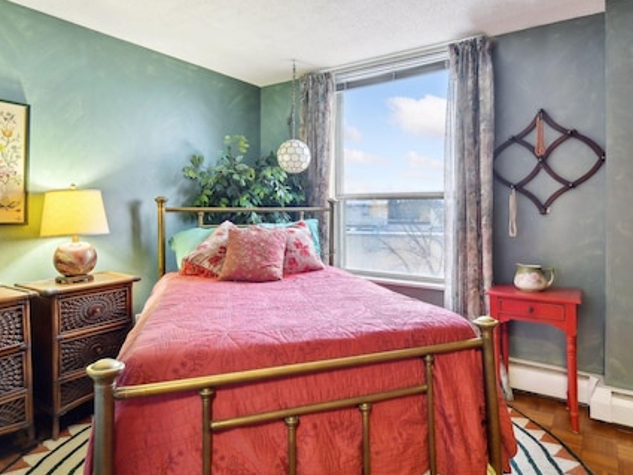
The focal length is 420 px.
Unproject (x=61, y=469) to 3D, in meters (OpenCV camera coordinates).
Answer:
(-1.26, 1.15, 2.25)

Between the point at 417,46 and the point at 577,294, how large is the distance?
2228 millimetres

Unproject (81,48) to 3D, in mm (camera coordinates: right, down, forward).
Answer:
(-1648, -1339, 3011)

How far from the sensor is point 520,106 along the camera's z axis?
302 cm

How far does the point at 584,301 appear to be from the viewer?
9.26ft

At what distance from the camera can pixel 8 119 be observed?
2.65 metres

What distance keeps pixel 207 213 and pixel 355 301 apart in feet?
7.10

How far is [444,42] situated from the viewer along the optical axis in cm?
323

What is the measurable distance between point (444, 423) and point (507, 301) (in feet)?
4.79

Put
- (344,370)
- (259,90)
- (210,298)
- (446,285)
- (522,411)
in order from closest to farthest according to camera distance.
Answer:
1. (344,370)
2. (210,298)
3. (522,411)
4. (446,285)
5. (259,90)

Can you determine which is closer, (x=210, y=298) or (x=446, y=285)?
(x=210, y=298)

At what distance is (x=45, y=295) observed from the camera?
2484 mm

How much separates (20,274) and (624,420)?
3.80 metres

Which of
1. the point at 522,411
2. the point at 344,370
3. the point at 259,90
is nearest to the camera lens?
the point at 344,370

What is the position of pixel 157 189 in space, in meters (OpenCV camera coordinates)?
(-1.31, -0.40, 3.57)

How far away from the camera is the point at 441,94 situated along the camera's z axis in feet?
11.3

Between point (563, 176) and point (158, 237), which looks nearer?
point (563, 176)

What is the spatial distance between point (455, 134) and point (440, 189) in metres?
0.49

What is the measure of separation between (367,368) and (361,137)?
2.84 meters

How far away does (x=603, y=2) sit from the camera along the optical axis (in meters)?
2.54

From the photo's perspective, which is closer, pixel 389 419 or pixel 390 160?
pixel 389 419

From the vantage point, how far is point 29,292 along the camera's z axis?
7.99 ft

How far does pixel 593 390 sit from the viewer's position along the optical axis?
266 centimetres
